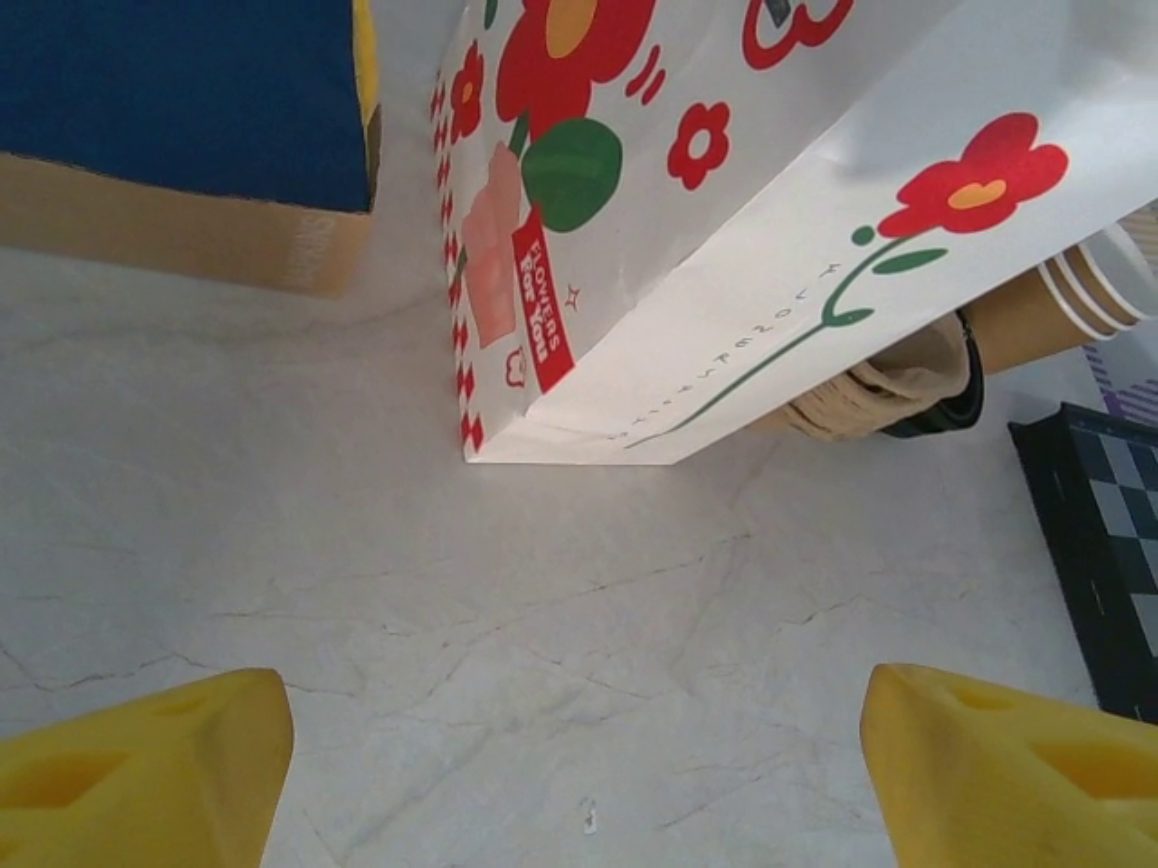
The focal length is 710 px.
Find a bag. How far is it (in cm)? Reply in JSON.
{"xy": [710, 203], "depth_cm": 17.3}
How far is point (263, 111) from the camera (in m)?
0.28
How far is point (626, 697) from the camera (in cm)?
30.1
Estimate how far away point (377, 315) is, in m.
0.31
